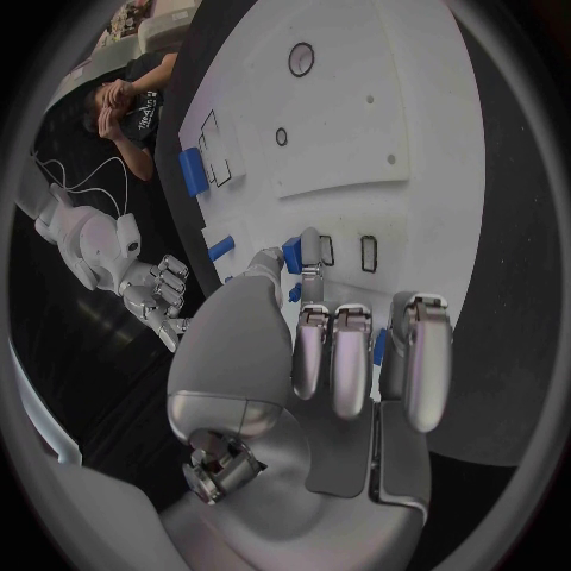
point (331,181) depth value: 10.4 centimetres
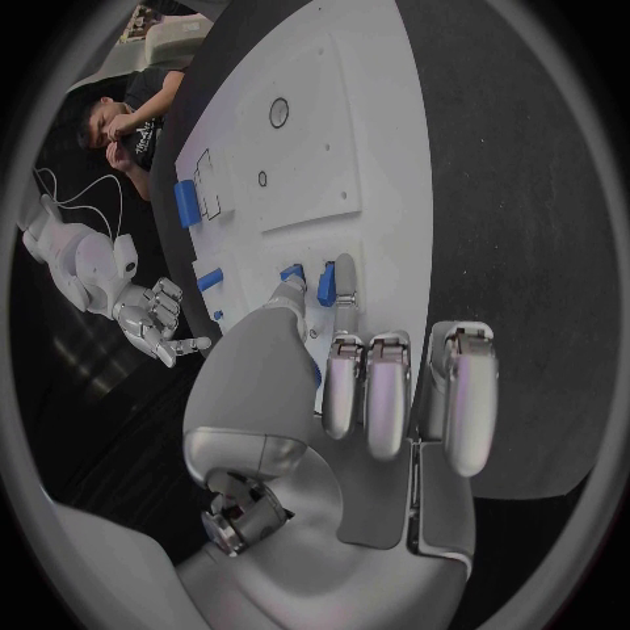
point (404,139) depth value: 8.7 centimetres
